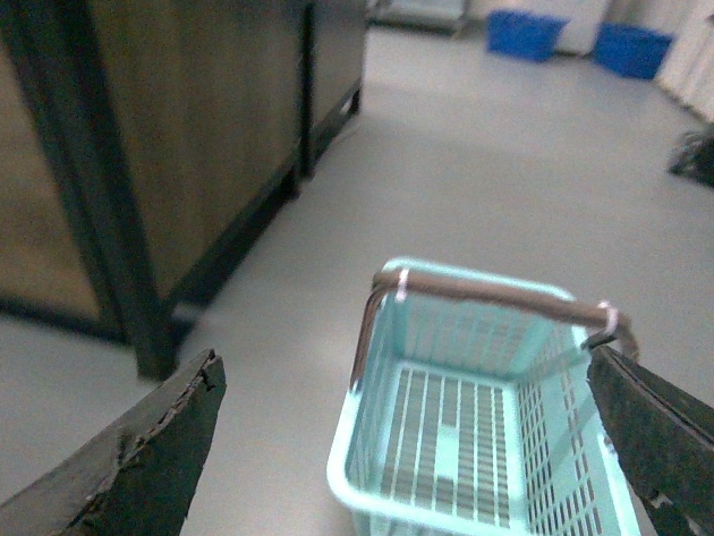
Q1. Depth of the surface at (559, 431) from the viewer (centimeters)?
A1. approximately 56.2 cm

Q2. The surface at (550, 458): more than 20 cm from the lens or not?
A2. yes

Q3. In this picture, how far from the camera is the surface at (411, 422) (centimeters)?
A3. approximately 69.1 cm

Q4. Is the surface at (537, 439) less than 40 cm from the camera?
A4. no

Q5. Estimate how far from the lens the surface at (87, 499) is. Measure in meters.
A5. approximately 0.060 m

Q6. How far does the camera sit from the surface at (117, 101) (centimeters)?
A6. approximately 51.3 cm

